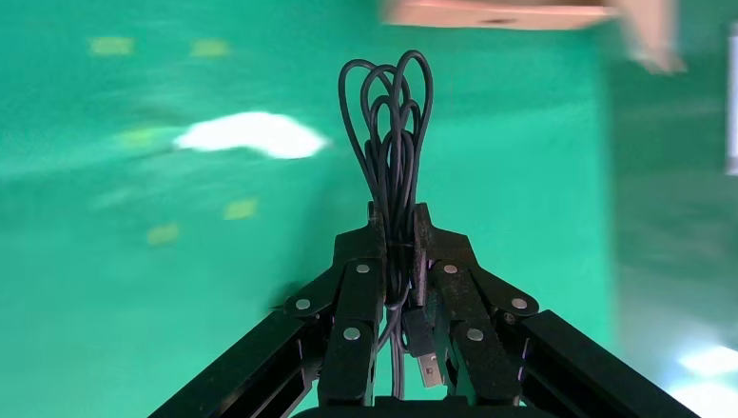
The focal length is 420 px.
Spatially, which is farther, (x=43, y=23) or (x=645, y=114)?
(x=645, y=114)

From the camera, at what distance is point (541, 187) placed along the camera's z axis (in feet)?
1.27

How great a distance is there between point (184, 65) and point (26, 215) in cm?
16.1

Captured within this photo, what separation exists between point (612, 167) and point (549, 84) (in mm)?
105

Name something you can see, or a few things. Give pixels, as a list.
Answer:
- USB plug (426, 352)

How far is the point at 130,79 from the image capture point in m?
0.31

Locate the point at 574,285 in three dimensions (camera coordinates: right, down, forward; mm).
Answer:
(203, 75, 406)

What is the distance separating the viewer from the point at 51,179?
0.30 metres

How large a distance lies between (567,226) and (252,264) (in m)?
0.29

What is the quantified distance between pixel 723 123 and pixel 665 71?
0.09 m

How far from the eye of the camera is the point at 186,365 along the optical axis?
1.108 feet

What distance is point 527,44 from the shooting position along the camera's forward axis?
372 mm

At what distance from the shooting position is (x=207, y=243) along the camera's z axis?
333 millimetres

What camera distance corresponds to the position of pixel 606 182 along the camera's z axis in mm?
401

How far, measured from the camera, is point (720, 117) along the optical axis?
42.1 centimetres

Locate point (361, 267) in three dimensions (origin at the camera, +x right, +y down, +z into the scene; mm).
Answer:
(-2, 16, 117)
